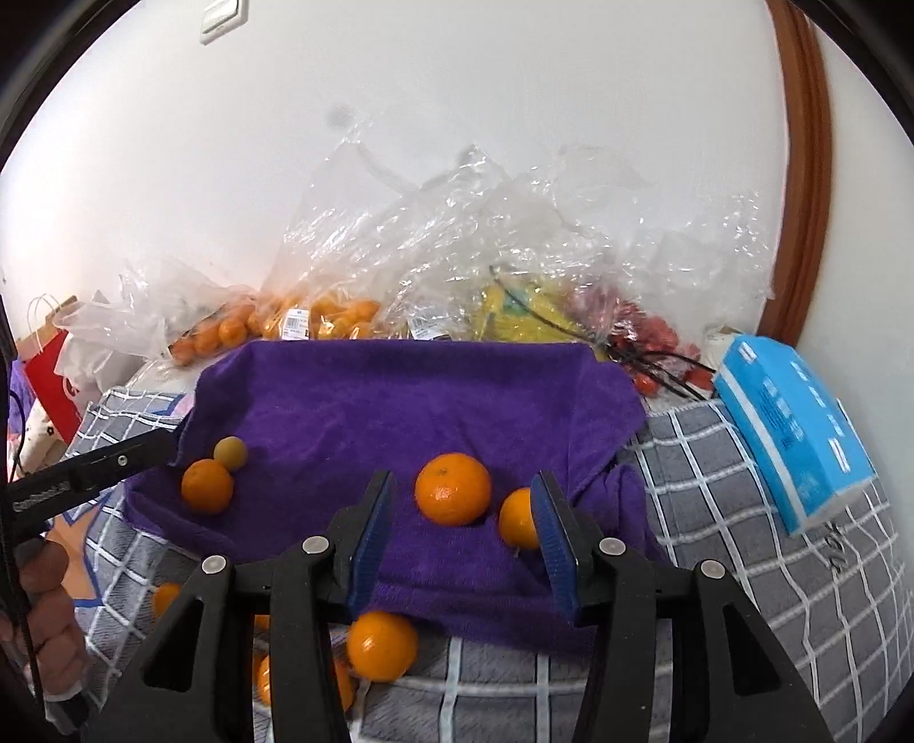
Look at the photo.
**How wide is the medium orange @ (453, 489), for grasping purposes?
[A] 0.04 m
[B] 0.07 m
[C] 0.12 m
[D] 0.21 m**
[A]

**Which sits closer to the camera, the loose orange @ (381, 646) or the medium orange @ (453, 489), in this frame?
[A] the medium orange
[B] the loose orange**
[B]

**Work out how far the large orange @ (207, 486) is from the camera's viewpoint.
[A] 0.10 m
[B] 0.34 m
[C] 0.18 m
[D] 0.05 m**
[C]

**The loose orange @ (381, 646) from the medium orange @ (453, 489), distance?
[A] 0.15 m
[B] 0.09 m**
[B]

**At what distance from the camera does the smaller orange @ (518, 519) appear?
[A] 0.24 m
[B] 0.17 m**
[B]

